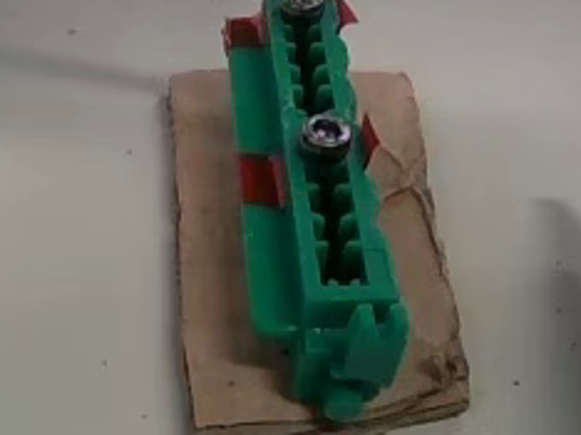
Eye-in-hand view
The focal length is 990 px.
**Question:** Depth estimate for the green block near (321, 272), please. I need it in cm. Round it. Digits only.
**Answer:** 9

